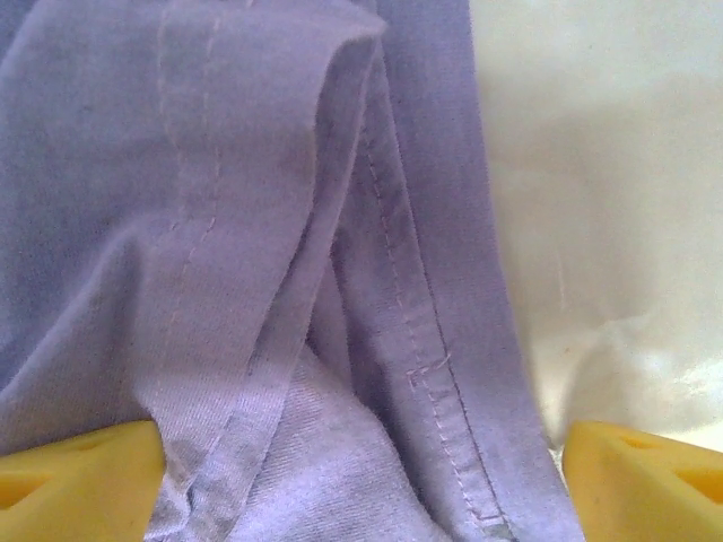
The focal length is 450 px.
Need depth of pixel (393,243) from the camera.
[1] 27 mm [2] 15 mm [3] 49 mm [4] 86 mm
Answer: 4
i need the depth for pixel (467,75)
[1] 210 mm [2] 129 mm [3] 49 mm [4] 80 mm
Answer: 4
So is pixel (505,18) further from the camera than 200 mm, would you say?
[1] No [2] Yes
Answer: 1
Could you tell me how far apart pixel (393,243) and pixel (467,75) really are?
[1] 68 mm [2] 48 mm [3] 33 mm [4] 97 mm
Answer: 3
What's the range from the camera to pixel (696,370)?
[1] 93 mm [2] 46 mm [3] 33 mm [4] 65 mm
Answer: 1
